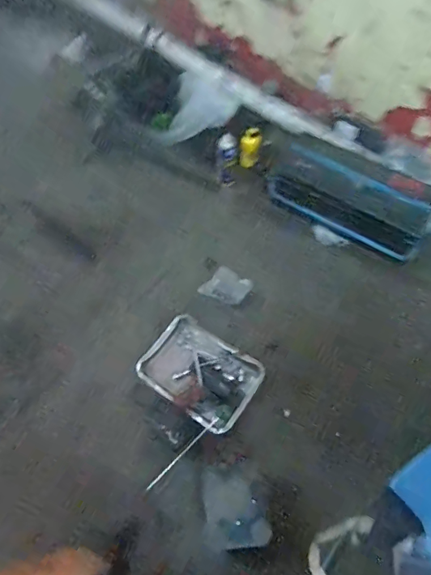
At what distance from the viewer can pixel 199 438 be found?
1.20 metres

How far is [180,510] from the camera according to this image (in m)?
1.08

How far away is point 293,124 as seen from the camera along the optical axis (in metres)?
1.62

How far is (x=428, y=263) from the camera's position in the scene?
155.8 cm

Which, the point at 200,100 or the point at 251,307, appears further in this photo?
the point at 200,100

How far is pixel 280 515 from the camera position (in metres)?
0.98

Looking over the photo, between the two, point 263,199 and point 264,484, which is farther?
point 263,199

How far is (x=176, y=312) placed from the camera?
1388 mm

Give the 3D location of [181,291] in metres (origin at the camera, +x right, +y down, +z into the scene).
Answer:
(-0.114, 0.014, 1.426)

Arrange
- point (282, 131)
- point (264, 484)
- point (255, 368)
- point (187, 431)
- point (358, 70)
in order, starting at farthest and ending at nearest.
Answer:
1. point (282, 131)
2. point (358, 70)
3. point (255, 368)
4. point (187, 431)
5. point (264, 484)

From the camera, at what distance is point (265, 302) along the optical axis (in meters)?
1.44

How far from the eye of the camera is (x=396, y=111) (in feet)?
4.76

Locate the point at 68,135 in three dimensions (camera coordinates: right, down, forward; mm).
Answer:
(-572, -591, 1686)

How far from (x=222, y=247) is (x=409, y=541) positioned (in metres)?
1.04

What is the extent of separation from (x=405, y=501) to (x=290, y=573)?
284mm

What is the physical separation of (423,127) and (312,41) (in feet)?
1.59

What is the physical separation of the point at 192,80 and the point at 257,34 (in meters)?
0.29

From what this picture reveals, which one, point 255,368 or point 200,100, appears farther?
point 200,100

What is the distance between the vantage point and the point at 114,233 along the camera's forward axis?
1.46 meters

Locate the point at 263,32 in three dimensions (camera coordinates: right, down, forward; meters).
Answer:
(0.176, -0.932, 1.582)

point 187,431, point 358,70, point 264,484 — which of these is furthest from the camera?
point 358,70

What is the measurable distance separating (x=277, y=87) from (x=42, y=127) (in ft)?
3.02

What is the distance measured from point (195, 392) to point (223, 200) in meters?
0.71
